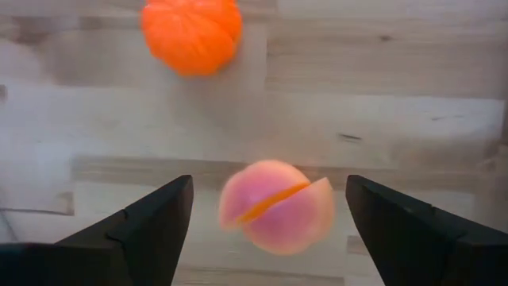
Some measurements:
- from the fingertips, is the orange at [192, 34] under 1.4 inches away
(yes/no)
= no
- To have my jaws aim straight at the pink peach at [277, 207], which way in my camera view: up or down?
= down
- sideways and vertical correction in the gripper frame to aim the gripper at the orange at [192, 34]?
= left: 1.6 inches, then up: 2.4 inches
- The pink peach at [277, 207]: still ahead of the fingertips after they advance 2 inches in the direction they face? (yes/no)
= no
